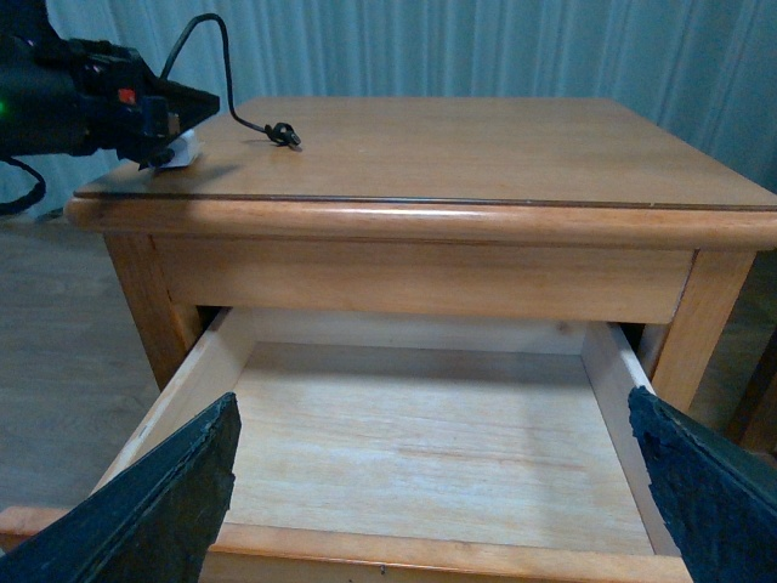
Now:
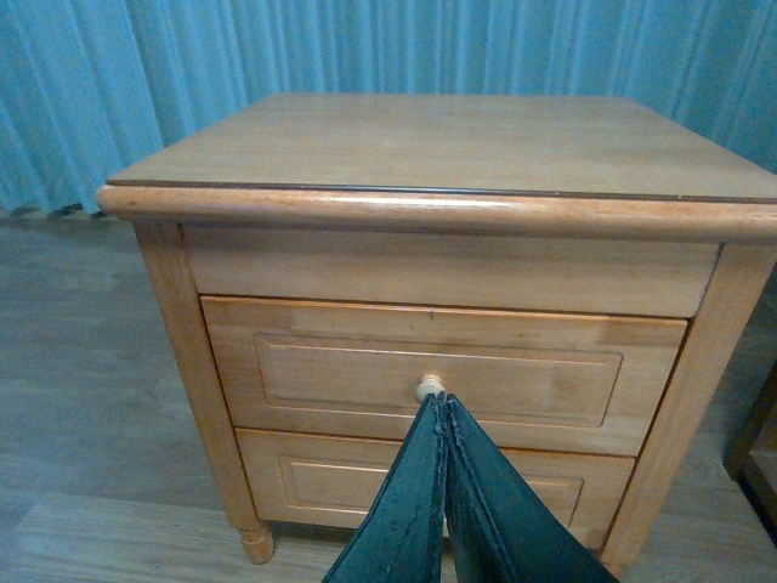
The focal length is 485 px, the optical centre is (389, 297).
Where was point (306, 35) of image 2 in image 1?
[292, 37]
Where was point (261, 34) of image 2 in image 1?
[247, 36]
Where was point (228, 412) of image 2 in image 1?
hidden
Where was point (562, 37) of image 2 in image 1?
[549, 36]
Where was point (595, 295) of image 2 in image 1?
[571, 303]
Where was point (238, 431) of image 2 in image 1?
hidden
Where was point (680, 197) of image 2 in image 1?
[653, 204]
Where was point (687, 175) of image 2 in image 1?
[662, 181]
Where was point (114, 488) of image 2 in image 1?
hidden
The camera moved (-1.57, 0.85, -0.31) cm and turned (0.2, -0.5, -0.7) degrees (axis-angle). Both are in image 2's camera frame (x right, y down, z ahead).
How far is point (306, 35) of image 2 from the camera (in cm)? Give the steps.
Match in image 1: (292, 37)
Lens distortion: small
With the camera's turn undone = (292, 37) rotated by (-0.2, 0.5, 0.7) degrees = (300, 38)
Parallax in x = 300 - 306 = -6 px, too small to triangulate
Estimated depth ~ 109.6 cm
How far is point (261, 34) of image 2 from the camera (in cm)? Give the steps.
Match in image 1: (247, 36)
Lens distortion: small
With the camera's turn undone = (247, 36) rotated by (-0.2, 0.5, 0.7) degrees = (255, 37)
Parallax in x = 255 - 261 = -6 px, too small to triangulate
Estimated depth ~ 110.5 cm
